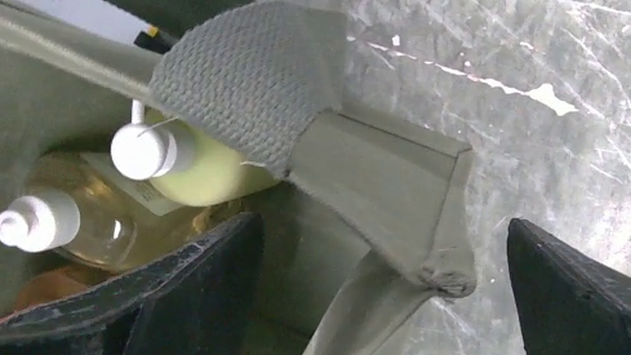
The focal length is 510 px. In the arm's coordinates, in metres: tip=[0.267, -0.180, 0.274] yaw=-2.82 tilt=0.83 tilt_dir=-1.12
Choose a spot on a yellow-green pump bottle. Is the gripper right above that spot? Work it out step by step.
Yellow-green pump bottle: at (209, 167)
Spot straight below the gripper: (392, 226)
Error right in the picture ≈ -0.132 m
Error up in the picture ≈ 0.009 m
Picture right, in the arm's axes = (cos(yaw), sin(yaw)) = (cos(-2.82), sin(-2.82)) = (-0.949, -0.316)
Picture up, in the arm's axes = (-sin(yaw), cos(yaw)) = (0.316, -0.949)
Move = error right × picture right + error up × picture up = -0.132 × (-0.949, -0.316) + 0.009 × (0.316, -0.949) = (0.128, 0.033) m
Goal = tip + move = (0.267, -0.180) + (0.128, 0.033) = (0.395, -0.147) m
Length of the move = √(0.128² + 0.033²) = 0.132 m
Lined up (within 0.02 m)? 0.132 ≥ 0.02, so no
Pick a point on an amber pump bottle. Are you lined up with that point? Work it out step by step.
Amber pump bottle: at (87, 225)
Spot straight below the gripper: (392, 226)
Error right in the picture ≈ -0.188 m
Error up in the picture ≈ -0.023 m
Picture right, in the arm's axes = (cos(yaw), sin(yaw)) = (cos(-2.82), sin(-2.82)) = (-0.949, -0.316)
Picture up, in the arm's axes = (-sin(yaw), cos(yaw)) = (0.316, -0.949)
Move = error right × picture right + error up × picture up = -0.188 × (-0.949, -0.316) + (-0.023) × (0.316, -0.949) = (0.171, 0.081) m
Goal = tip + move = (0.267, -0.180) + (0.171, 0.081) = (0.438, -0.099) m
Length of the move = √(0.171² + 0.081²) = 0.189 m
Lined up (within 0.02 m)? 0.189 ≥ 0.02, so no
